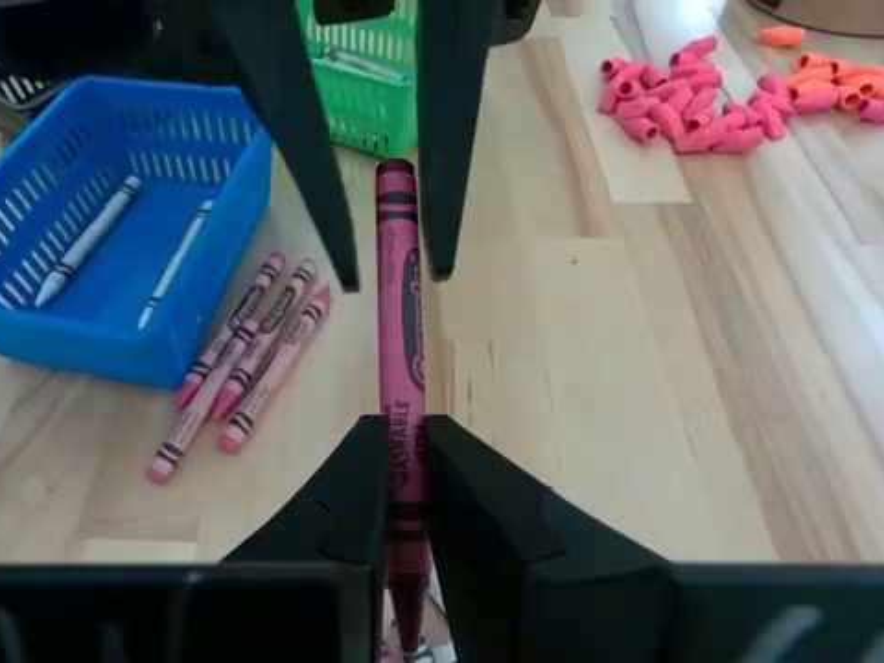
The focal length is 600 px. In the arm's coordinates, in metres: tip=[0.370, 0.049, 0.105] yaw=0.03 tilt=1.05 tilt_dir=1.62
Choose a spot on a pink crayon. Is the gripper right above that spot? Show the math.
Pink crayon: at (398, 352)
Going straight down, the gripper lands at: (414, 436)
Gap right in the image ≈ -0.003 m
Gap up in the image ≈ 0.011 m
Image right, in the arm's axes = (cos(yaw), sin(yaw)) = (cos(0.03), sin(0.03)) = (1.000, 0.030)
Image up, in the arm's axes = (-sin(yaw), cos(yaw)) = (-0.030, 1.000)
Move = gap right · image right + gap up · image up = -0.003 · (1.000, 0.030) + 0.011 · (-0.030, 1.000) = (-0.003, 0.011) m
Target = tip + move = (0.370, 0.049) + (-0.003, 0.011) = (0.367, 0.060) m
Distance to move = √((-0.003)² + 0.011²) = 0.011 m
Lined up (within 0.02 m)? 0.011 < 0.02, so yes
